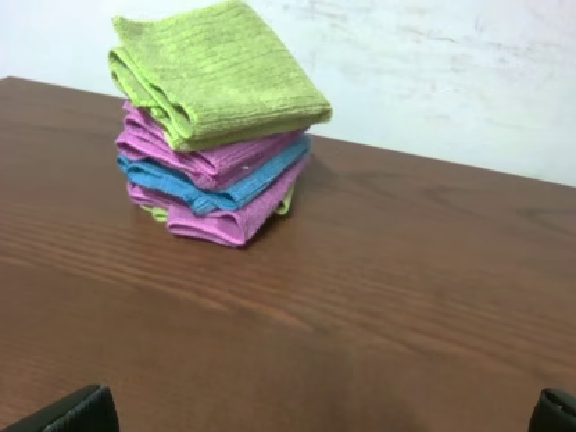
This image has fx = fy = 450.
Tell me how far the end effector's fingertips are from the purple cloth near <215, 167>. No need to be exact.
roughly 27cm

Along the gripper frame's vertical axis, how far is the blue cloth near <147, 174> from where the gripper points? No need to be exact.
down by 3cm

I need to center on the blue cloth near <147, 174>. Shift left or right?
left

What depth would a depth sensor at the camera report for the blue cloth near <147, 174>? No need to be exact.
roughly 37cm

